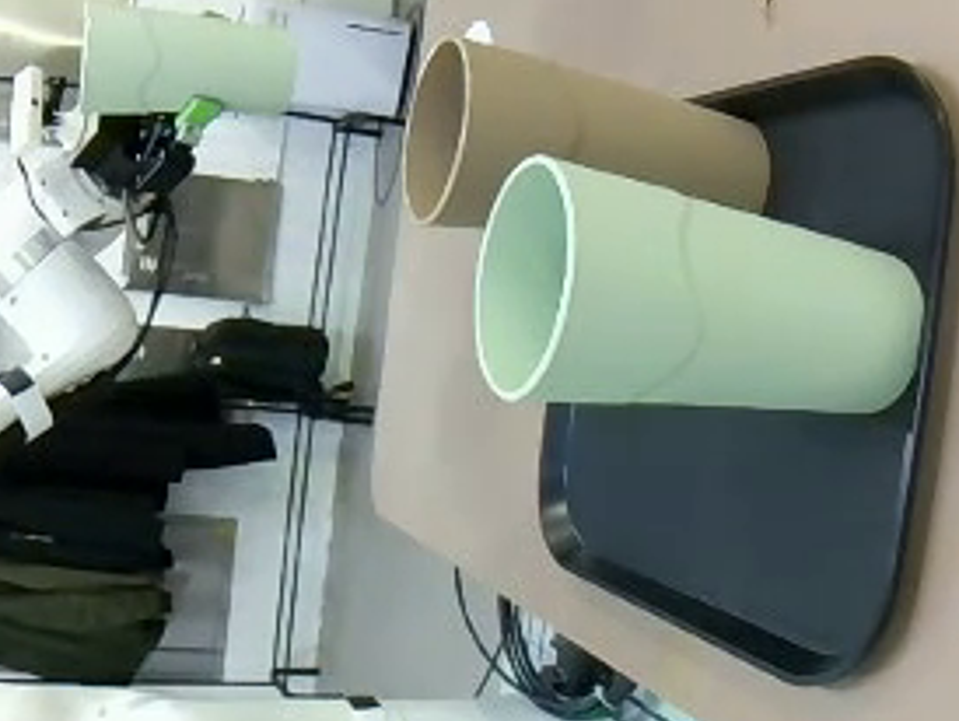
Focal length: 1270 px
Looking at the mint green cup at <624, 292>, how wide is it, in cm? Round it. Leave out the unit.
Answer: 7
